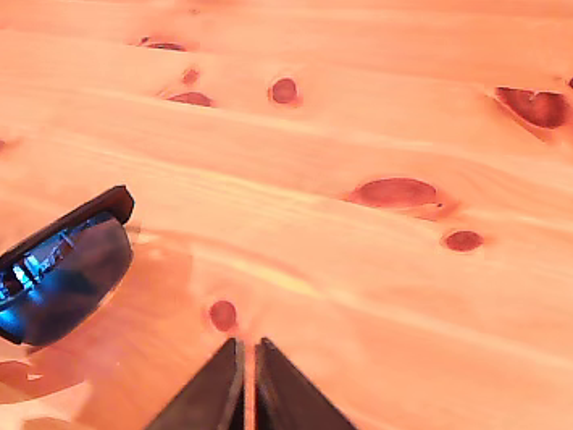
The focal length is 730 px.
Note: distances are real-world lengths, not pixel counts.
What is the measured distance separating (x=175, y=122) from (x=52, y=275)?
0.149 metres

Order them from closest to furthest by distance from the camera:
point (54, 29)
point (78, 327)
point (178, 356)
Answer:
1. point (178, 356)
2. point (78, 327)
3. point (54, 29)

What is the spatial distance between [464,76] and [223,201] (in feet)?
0.456

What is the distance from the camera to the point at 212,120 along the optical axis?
0.406 metres

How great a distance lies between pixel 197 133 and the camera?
400 millimetres

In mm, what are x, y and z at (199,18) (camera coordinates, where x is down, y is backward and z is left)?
(-134, -494, 59)

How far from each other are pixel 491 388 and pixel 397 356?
3.4 centimetres

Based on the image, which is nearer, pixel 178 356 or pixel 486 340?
pixel 486 340

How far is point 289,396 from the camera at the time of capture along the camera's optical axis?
10.6cm

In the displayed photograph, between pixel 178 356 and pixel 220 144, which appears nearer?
pixel 178 356

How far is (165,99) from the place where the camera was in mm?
432

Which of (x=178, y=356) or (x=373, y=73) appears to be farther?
(x=373, y=73)

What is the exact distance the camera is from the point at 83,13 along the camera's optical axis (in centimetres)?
54.5

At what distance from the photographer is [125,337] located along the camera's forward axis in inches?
12.12

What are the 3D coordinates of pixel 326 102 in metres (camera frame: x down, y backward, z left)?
(-0.060, -0.392, -0.021)

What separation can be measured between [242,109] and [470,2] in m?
0.145

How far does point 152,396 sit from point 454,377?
0.373ft

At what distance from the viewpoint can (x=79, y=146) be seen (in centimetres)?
41.8

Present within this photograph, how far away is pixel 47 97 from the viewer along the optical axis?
1.535 ft

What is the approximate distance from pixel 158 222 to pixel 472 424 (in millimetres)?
177

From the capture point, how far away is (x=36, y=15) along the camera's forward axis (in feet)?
1.851

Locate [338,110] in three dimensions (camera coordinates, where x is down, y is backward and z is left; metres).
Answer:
(-0.055, -0.384, -0.027)

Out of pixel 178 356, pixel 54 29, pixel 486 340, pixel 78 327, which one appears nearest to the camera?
pixel 486 340
